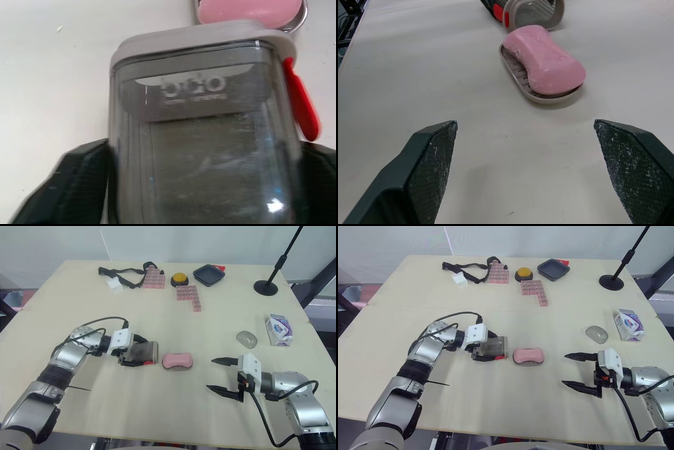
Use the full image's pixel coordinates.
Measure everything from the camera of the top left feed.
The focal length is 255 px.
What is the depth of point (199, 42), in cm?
9.2
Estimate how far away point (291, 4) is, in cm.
11.6
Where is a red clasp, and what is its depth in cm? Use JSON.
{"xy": [304, 107], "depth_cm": 8.8}
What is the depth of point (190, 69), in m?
0.091
